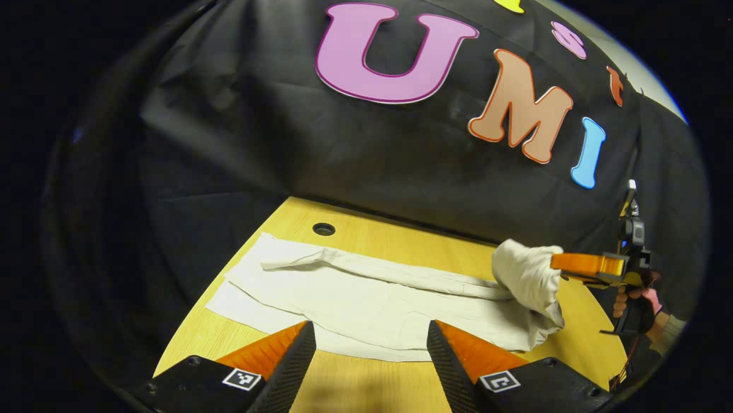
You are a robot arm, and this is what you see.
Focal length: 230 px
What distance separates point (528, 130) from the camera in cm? 44.2 cm
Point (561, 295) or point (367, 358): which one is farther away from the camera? point (561, 295)
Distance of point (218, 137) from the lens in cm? 44.8 cm
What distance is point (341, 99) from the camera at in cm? 44.2 cm
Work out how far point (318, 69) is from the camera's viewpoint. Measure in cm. 39.6 cm
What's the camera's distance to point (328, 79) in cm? 41.2 cm
